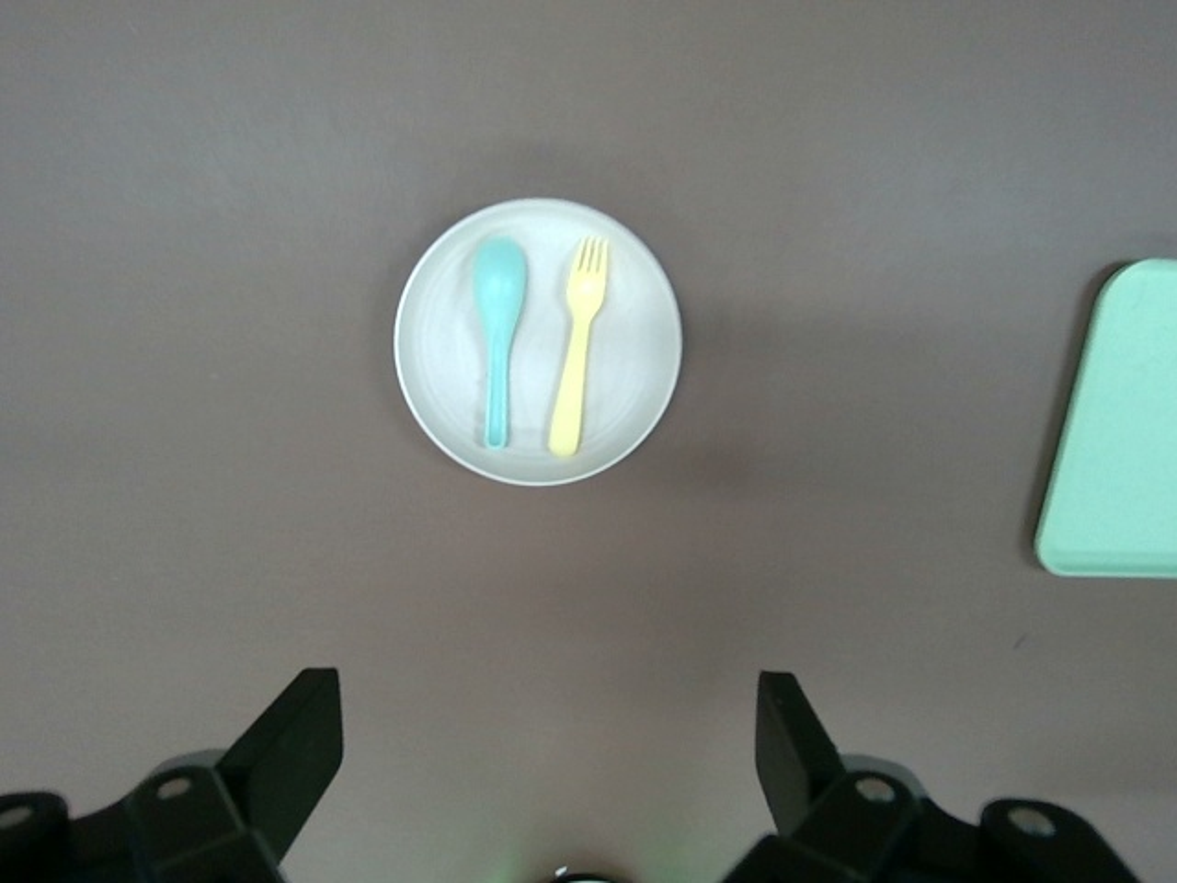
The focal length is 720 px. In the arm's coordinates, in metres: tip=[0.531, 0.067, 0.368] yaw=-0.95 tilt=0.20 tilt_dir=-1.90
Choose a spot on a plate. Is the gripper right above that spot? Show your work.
Plate: at (631, 350)
Going straight down, the gripper lands at: (520, 413)
Gap right in the image ≈ 0.082 m
Gap up in the image ≈ 0.044 m
Image right, in the arm's axes = (cos(yaw), sin(yaw)) = (cos(-0.95), sin(-0.95)) = (0.582, -0.813)
Image up, in the arm's axes = (-sin(yaw), cos(yaw)) = (0.813, 0.582)
Move = gap right × image right + gap up × image up = 0.082 × (0.582, -0.813) + 0.044 × (0.813, 0.582) = (0.083, -0.041) m
New position = tip + move = (0.531, 0.067) + (0.083, -0.041) = (0.614, 0.026) m
Distance to move = √(0.083² + (-0.041)²) = 0.093 m
Lined up (within 0.02 m)? 0.093 ≥ 0.02, so no
